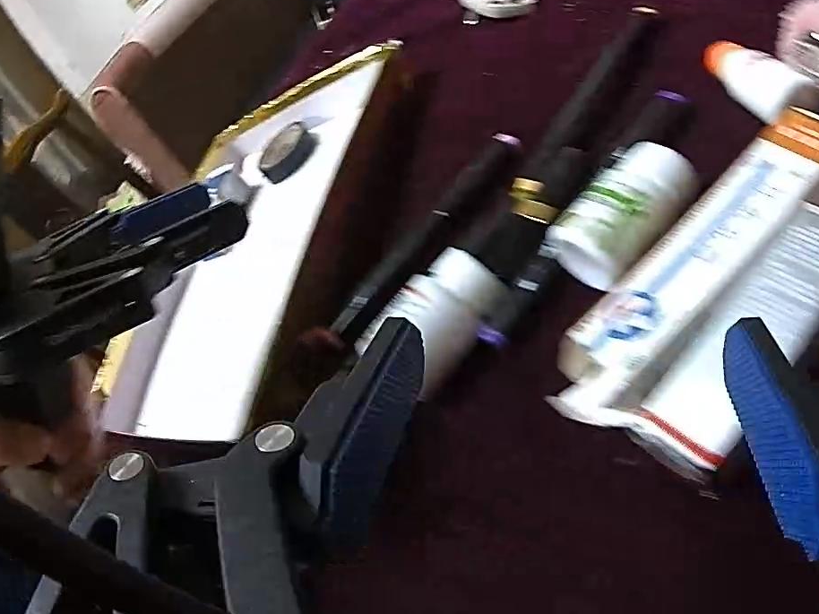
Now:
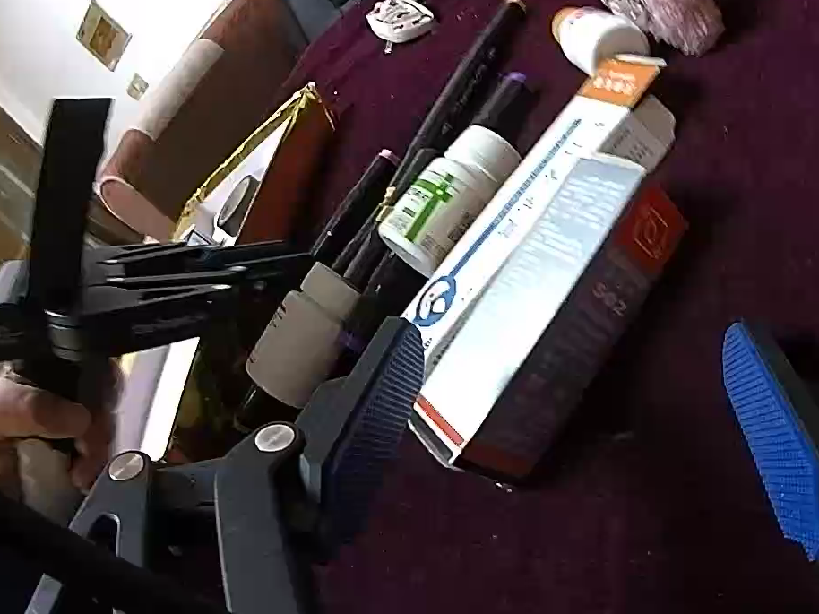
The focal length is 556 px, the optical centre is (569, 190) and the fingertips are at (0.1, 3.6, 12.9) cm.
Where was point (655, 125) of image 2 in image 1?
out of view
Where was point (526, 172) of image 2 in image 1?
[720, 204]
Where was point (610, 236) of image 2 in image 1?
out of view
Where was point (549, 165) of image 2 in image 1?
[748, 202]
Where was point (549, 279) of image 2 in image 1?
[786, 314]
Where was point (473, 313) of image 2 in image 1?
[697, 333]
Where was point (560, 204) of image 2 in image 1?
[786, 247]
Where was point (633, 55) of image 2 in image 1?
[810, 111]
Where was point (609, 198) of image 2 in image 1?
out of view
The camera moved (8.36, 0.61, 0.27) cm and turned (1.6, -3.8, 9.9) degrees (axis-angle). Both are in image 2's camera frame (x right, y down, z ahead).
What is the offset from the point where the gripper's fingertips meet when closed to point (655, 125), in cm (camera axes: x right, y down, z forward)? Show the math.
Match in image 1: out of view, so can't triangulate
Depth by eye ≈ 18.3 cm
Right of the camera = (x - centre x) * depth / focal length = (655 - 569) * 18.3 / 556 = 2.8 cm
Down from the camera = (y - centre y) * depth / focal length = (125 - 190) * 18.3 / 556 = -2.1 cm
From the fingertips = (right, down, depth) - fingertips = (2.8, -2.1, 18.3) - (0.1, 3.6, 12.9) = (2.7, -5.7, 5.4) cm
Between the fingers? no
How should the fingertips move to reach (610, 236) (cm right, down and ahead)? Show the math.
Match in image 1: out of view, so can't triangulate
Depth by eye ≈ 14.2 cm
Right of the camera = (x - centre x) * depth / focal length = (610 - 569) * 14.2 / 556 = 1.0 cm
Down from the camera = (y - centre y) * depth / focal length = (236 - 190) * 14.2 / 556 = 1.2 cm
From the fingertips = (right, down, depth) - fingertips = (1.0, 1.2, 14.2) - (0.1, 3.6, 12.9) = (0.9, -2.4, 1.3) cm
Between the fingers? no
